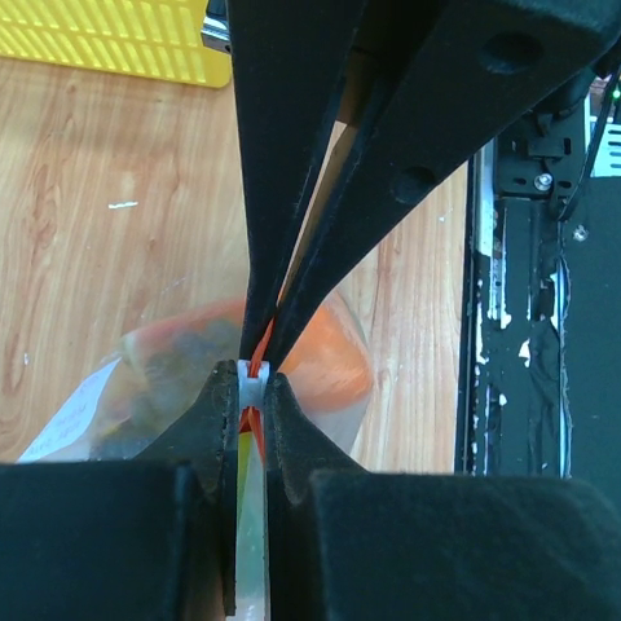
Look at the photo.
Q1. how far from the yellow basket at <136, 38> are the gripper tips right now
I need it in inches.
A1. 14.0 in.

